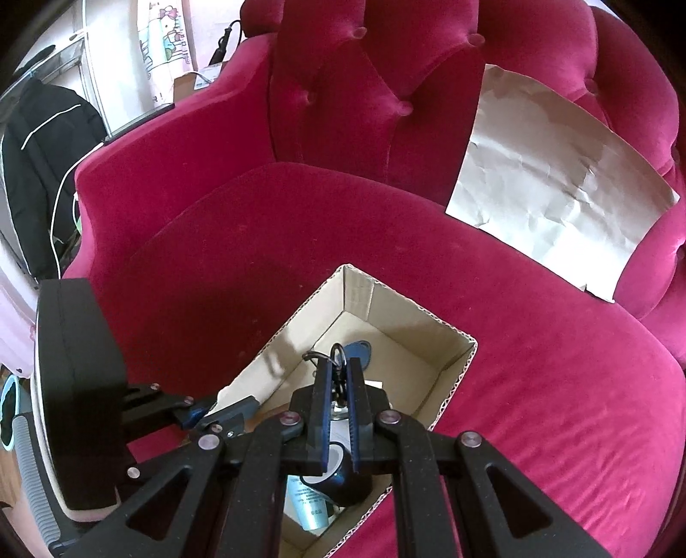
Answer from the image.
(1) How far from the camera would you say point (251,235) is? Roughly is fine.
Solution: 34 cm
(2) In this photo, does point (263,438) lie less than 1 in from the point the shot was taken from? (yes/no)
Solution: no
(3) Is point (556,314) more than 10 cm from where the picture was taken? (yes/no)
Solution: yes
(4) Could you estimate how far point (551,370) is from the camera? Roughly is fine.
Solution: 21 cm
